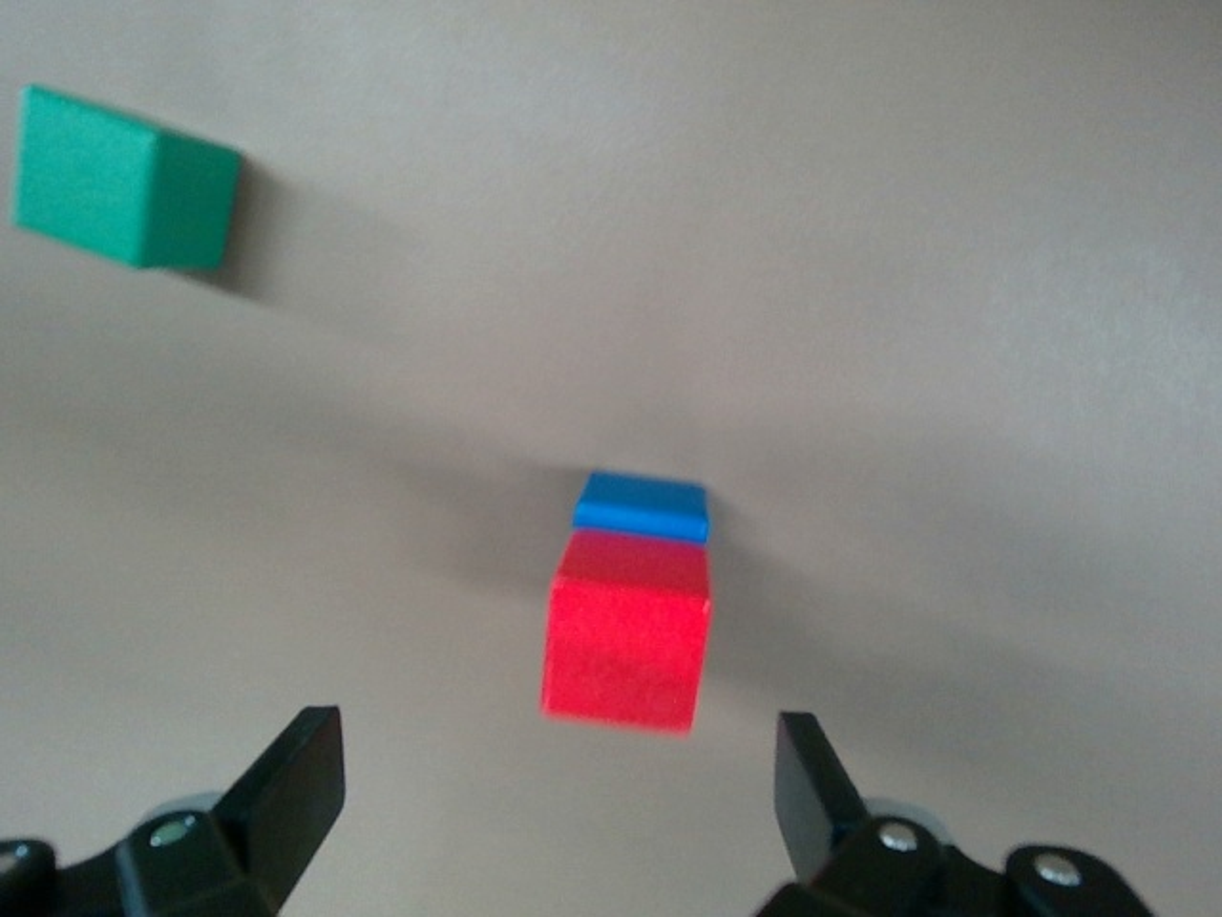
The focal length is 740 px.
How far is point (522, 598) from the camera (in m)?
0.338
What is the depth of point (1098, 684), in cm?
32.7
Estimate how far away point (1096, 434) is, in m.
0.299
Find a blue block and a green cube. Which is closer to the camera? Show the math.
Blue block: pixel (642, 507), depth ≈ 28.2 cm
Green cube: pixel (126, 182), depth ≈ 25.2 cm
Compare the depths: 25.2 < 28.2
Answer: green cube
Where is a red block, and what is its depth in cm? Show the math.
Pixel: (627, 642)
Edge pixels: (615, 722), (640, 538)
Apparent size = √((640 - 615)² + (722 - 538)²) = 186 px
Real size ≈ 6.2 cm
Distance from the camera = focal length · real size / apparent size = 740 · 6.2 / 186 = 24.7 cm
